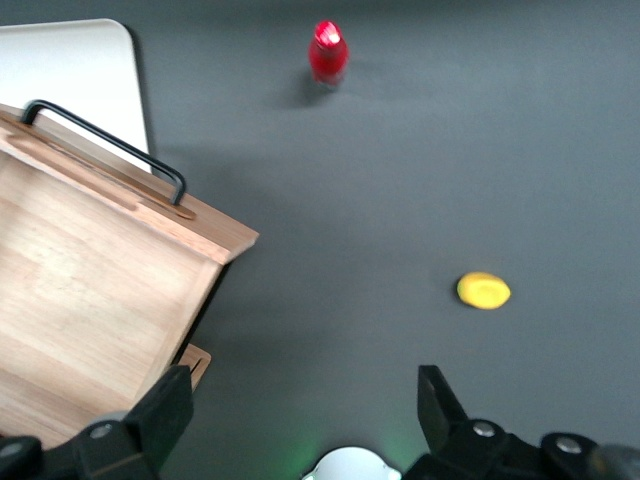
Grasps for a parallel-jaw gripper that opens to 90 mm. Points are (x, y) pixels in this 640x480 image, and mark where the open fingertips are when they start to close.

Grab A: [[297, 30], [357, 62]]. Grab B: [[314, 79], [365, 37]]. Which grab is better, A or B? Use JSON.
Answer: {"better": "A", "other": "slips"}

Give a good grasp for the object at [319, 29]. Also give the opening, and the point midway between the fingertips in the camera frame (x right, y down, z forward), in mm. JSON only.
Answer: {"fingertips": [[304, 35], [351, 55]], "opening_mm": 58, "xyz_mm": [4, -226, 445]}

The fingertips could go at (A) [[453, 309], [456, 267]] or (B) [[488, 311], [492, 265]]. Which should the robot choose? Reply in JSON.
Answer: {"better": "B", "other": "slips"}

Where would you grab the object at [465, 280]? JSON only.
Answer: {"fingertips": [[479, 309], [482, 267]]}

